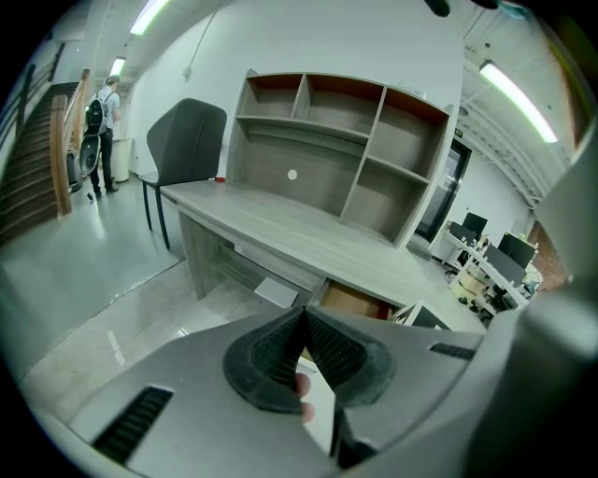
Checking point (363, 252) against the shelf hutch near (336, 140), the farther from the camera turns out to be the shelf hutch near (336, 140).
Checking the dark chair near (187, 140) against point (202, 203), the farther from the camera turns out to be the dark chair near (187, 140).
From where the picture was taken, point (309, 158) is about 60 centimetres away.
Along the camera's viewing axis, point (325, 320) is 8 centimetres out.
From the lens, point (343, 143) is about 51 centimetres away.
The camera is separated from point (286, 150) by 62 centimetres.
